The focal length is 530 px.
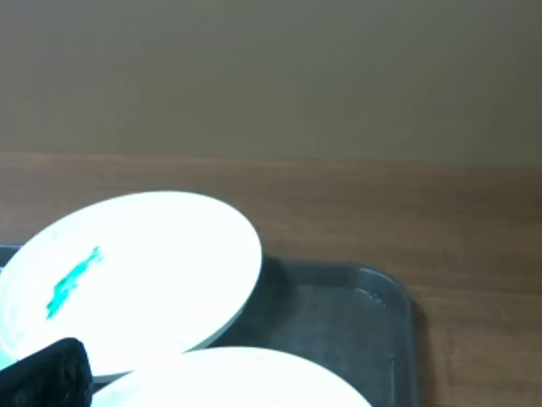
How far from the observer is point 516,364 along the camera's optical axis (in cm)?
33.1

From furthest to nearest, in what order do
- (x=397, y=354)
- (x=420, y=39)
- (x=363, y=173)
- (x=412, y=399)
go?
(x=363, y=173) → (x=420, y=39) → (x=397, y=354) → (x=412, y=399)

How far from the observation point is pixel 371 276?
0.398 meters

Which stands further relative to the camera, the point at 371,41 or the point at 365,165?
the point at 365,165

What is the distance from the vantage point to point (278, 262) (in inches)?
16.83

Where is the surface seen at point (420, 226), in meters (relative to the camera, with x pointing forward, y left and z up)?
(0.484, -0.142, -0.022)

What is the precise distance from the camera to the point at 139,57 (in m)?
0.605

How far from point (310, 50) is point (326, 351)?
0.343 meters

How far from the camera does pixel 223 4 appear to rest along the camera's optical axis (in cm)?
55.9

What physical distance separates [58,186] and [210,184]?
0.163 m

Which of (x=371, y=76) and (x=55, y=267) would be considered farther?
(x=371, y=76)

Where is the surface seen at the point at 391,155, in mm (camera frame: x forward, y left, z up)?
(614, -145, 57)

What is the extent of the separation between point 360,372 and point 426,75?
1.165 feet

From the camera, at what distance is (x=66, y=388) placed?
0.310 feet

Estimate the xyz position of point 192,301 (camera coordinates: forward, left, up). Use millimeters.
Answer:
(404, 56, -72)

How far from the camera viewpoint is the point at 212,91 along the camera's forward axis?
61.1cm

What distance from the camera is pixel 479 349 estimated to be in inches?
13.58

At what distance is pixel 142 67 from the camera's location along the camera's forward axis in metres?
0.610

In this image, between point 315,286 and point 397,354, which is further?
point 315,286

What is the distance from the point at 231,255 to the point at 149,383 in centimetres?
12.6

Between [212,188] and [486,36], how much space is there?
33.7 cm

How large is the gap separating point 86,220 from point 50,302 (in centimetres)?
7.7

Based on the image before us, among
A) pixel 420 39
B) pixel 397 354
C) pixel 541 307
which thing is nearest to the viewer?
pixel 397 354
